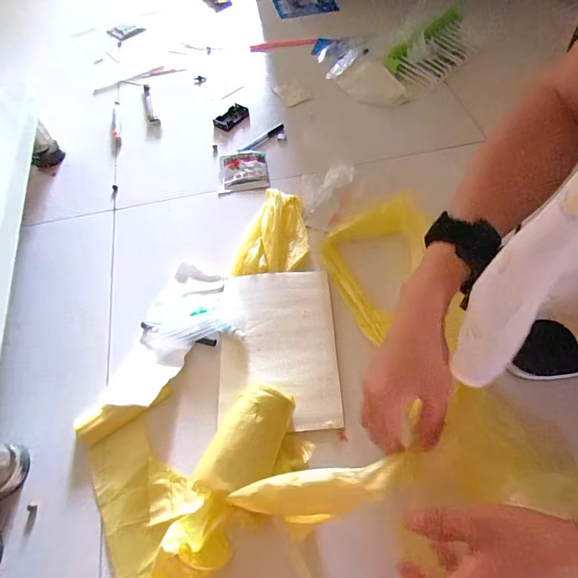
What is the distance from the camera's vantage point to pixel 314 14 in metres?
0.807

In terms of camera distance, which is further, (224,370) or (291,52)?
(291,52)

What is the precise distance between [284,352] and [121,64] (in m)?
0.715

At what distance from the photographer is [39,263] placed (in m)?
0.579

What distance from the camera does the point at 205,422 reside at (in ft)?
1.300

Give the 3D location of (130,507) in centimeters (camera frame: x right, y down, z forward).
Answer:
(-14.6, 20.2, 36.3)

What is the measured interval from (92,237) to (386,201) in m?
0.444

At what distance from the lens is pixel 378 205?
0.531 m

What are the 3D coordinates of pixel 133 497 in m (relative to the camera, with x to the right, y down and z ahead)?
(-0.144, 0.195, 0.366)

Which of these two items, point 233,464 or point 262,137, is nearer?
point 233,464

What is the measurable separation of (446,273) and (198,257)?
42.6 cm

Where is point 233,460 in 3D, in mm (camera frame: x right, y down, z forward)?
(-48, 150, 337)

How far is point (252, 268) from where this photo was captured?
47.5 cm

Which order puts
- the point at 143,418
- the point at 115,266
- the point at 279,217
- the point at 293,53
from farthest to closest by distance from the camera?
1. the point at 293,53
2. the point at 115,266
3. the point at 279,217
4. the point at 143,418

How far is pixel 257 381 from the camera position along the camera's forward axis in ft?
1.345

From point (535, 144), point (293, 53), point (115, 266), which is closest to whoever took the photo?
point (535, 144)

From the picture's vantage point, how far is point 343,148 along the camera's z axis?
60.7 centimetres

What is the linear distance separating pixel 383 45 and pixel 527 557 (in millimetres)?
785

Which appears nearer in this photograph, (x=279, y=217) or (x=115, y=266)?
(x=279, y=217)

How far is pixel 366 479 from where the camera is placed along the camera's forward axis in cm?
28.0

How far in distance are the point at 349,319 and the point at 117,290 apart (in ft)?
1.246

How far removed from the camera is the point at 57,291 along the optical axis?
0.599m

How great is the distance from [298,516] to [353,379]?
14.2cm
